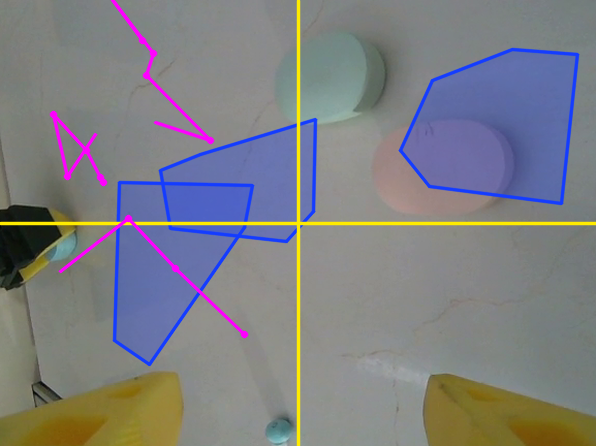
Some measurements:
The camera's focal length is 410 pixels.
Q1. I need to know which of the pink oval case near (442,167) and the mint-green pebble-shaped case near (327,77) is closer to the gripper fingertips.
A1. pink oval case

